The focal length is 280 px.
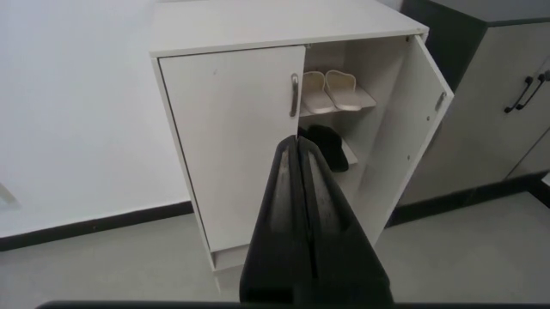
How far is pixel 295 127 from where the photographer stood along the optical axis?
61.1 centimetres

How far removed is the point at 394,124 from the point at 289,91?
0.317 m

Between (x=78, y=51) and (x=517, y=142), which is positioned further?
(x=517, y=142)

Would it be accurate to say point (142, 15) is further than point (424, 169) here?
No

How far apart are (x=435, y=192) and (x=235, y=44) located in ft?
3.119

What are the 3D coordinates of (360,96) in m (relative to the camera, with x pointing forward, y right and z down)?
(0.770, 0.234, -0.169)

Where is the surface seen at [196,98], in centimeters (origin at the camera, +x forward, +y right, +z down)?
(49.5, -13.7, -10.5)

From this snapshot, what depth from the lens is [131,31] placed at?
2.187 feet

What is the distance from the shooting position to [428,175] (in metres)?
0.949

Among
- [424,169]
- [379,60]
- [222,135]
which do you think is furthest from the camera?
[424,169]

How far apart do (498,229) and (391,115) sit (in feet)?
3.006

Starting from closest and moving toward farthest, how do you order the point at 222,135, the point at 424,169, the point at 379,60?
1. the point at 222,135
2. the point at 379,60
3. the point at 424,169

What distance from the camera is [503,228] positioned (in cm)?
119.6

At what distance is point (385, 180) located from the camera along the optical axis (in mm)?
805

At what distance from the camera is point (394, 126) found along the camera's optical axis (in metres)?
0.700

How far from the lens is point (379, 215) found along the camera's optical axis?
2.836 ft

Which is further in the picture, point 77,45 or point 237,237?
point 237,237

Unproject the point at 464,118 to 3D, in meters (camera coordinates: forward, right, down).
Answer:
(0.791, 0.535, -0.113)

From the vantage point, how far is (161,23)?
517mm

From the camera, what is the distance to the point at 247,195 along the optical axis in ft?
2.385

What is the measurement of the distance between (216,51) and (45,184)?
808mm

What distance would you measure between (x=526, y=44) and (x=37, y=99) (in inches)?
47.64

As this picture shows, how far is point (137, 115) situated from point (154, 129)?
2.49 inches
